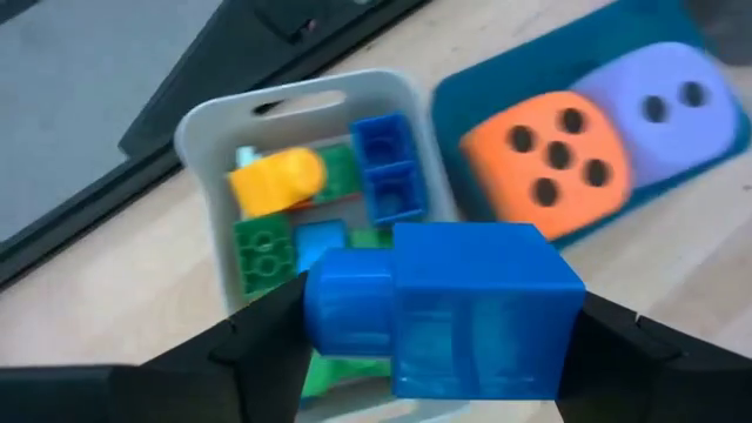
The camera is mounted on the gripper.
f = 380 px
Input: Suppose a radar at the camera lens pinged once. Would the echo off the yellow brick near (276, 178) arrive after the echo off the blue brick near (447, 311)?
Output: yes
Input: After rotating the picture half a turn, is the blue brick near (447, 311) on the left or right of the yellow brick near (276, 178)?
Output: left
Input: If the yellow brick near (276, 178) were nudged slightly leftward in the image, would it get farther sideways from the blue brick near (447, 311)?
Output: yes
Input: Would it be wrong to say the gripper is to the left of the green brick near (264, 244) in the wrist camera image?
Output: yes
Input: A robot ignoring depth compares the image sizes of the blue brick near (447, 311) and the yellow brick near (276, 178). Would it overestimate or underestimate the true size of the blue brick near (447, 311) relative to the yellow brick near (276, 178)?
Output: overestimate
